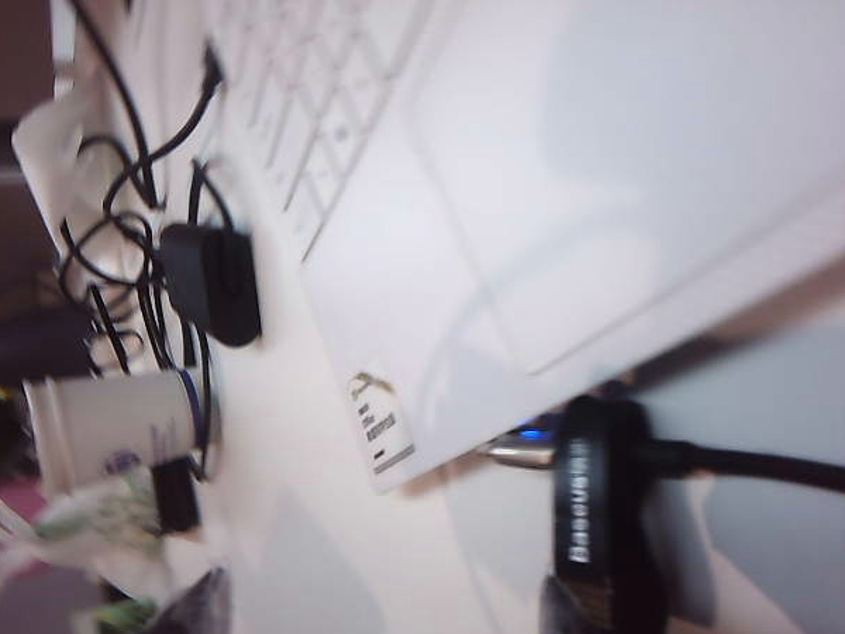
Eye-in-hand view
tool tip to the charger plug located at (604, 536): 40 millimeters
